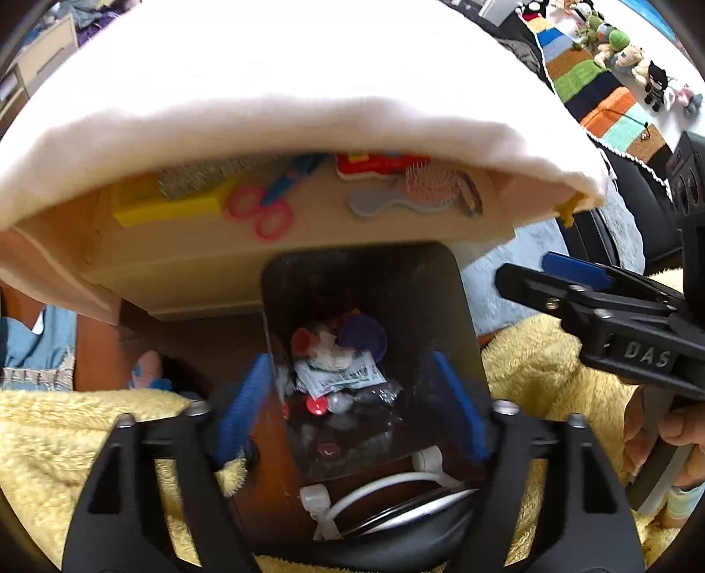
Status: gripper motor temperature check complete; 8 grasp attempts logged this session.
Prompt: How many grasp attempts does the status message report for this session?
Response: The status message reports 8 grasp attempts.

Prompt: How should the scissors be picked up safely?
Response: By the handles, with blades closed.

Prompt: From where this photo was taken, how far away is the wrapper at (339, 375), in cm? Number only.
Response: 36.6

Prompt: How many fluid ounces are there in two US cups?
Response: There are 16 US fluid ounces in two US cups.

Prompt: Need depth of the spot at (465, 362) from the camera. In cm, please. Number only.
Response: 25.4

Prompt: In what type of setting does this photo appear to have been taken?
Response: A cluttered room in a home.

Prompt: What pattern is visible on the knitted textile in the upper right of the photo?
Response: It has broad stripes in several colours.

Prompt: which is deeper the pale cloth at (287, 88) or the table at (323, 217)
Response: table

